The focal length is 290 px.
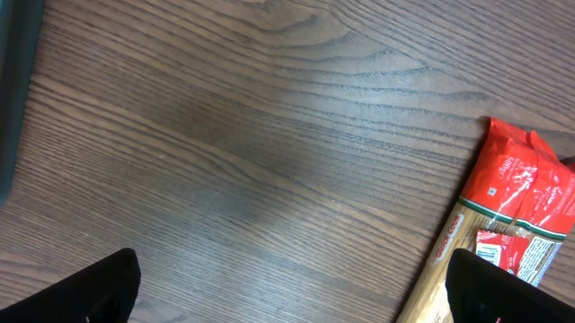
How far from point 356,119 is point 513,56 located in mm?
127

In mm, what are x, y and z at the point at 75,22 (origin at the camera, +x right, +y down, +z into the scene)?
(-160, -105, 216)

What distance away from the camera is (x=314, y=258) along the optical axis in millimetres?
258

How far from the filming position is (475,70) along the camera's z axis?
22.2 centimetres

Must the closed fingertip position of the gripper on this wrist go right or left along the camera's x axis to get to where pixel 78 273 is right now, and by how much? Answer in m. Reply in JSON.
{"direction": "left", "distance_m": 0.053}

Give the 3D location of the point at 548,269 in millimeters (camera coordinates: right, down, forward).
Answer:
(233, 97, 259)

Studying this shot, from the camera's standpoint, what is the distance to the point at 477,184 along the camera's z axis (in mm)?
222

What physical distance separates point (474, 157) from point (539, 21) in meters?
0.109

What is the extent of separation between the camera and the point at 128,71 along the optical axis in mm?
224

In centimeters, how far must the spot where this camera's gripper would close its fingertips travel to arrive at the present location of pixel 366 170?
16.0

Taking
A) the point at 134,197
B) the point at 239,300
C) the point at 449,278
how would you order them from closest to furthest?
the point at 449,278 < the point at 134,197 < the point at 239,300

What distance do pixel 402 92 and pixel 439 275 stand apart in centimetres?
16.9

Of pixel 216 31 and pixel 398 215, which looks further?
pixel 398 215

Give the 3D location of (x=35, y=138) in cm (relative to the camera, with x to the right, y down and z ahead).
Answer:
(-20.7, -1.9, 23.5)

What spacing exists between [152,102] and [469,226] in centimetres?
26.5

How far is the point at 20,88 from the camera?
21.6cm

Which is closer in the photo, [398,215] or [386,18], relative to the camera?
[386,18]

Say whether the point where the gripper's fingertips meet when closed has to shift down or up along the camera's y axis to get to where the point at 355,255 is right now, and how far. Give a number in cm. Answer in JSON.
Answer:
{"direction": "down", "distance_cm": 4.8}

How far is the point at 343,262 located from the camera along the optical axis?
25.8 cm

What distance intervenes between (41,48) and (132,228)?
0.514 ft

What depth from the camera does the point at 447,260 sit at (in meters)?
0.231

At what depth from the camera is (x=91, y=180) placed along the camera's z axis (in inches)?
9.58

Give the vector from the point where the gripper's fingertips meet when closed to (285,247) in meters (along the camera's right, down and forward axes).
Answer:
(-0.002, 0.041, 0.160)

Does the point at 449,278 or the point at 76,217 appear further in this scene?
the point at 76,217

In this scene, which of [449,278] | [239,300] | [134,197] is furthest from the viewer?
[239,300]

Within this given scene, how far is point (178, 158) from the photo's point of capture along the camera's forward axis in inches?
9.39
